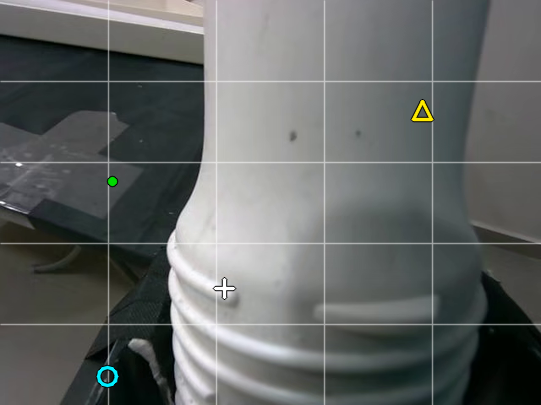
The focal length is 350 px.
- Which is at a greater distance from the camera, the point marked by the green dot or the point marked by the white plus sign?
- the point marked by the green dot
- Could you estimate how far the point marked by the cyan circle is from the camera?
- 5.6 centimeters
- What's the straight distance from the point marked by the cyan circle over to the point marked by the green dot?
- 24.7 centimeters
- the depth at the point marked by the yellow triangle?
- 5.7 centimeters
